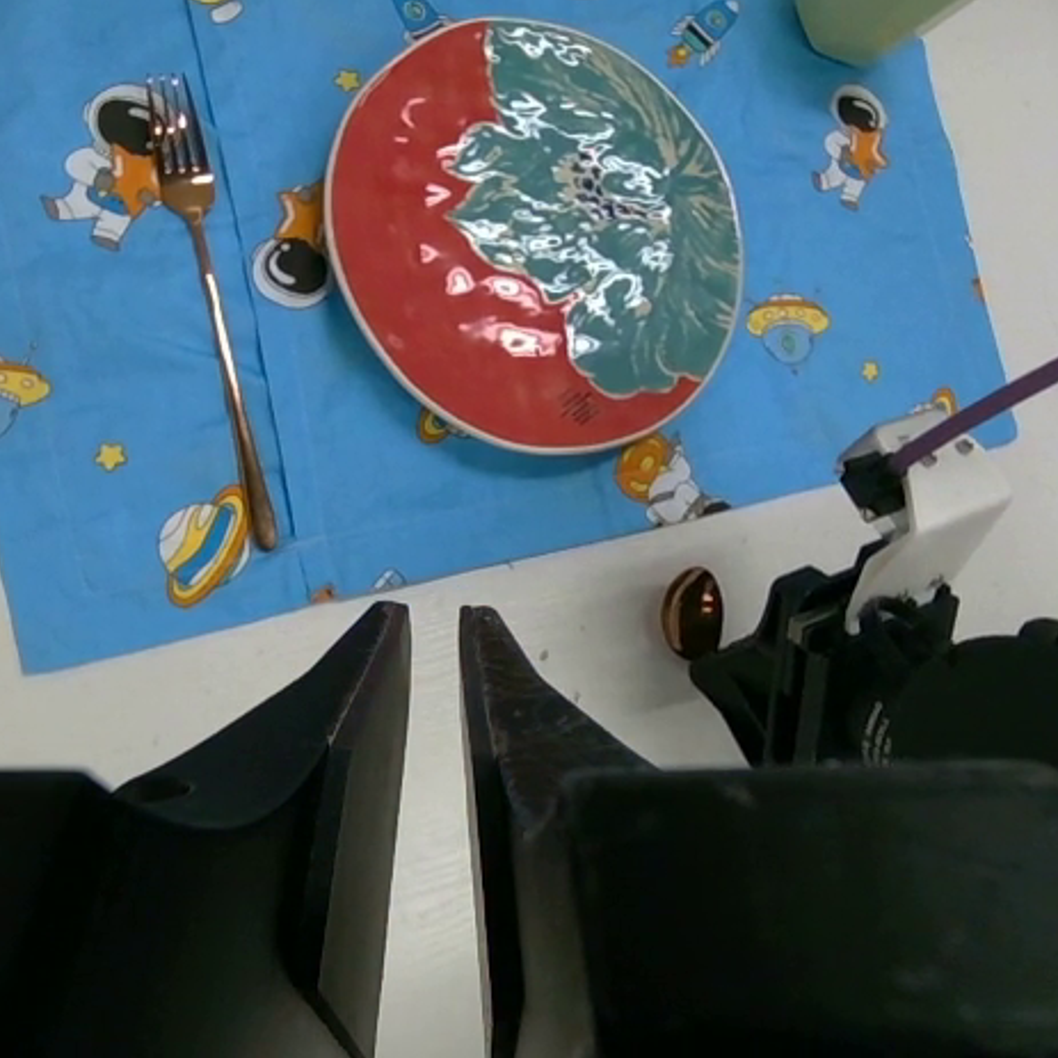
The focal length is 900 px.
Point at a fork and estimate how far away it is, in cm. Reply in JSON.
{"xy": [186, 174], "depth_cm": 40.3}
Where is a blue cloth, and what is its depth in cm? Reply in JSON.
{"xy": [74, 307], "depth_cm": 38.5}
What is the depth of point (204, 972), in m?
0.05
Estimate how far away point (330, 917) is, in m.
0.08
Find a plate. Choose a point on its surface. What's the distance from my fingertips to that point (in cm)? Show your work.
Where the fingertips would meet: at (428, 622), depth ≈ 14.9 cm
Plate: at (535, 236), depth ≈ 44.3 cm
Ahead = object depth - fingertip depth = 44.3 - 14.9 = 29.4 cm
Right of the fingertips ≈ 4.2 cm
Down from the fingertips ≈ -15.9 cm
Distance = √(ahead² + right² + down²) = √(29.4² + 4.2² + (-15.9)²) = 33.7 cm
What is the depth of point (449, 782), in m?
0.42
